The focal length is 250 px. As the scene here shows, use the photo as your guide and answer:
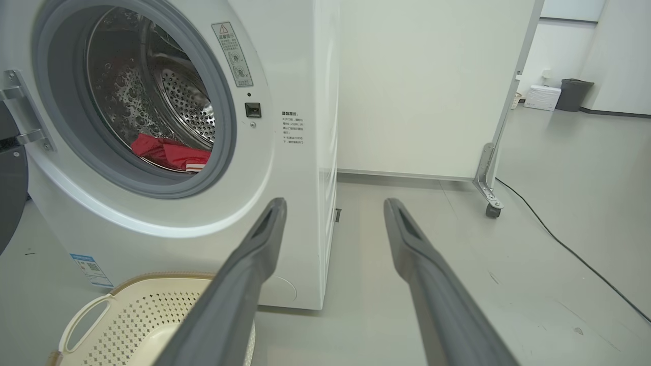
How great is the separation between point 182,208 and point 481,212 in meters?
0.967

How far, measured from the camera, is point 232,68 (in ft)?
1.068

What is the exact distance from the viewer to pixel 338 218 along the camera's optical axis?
888 millimetres

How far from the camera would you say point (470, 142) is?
3.007 ft

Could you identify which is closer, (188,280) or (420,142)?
(188,280)

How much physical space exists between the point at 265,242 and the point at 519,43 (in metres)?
1.046

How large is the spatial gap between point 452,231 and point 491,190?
27.7 cm

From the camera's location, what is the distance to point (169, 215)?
0.460 metres

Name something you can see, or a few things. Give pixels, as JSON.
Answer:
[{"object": "dark bin", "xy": [572, 94]}]

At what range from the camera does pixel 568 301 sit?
0.579 meters

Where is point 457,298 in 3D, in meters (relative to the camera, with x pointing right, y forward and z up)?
(0.037, 0.067, -0.027)

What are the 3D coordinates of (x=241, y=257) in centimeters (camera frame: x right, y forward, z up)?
(-2.7, 7.8, -1.8)

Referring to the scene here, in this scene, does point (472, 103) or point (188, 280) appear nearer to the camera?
point (188, 280)

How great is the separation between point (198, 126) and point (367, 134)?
585 mm

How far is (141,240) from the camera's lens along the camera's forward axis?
0.480 metres

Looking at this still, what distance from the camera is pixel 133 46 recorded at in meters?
0.612

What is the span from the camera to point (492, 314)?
55.5 cm
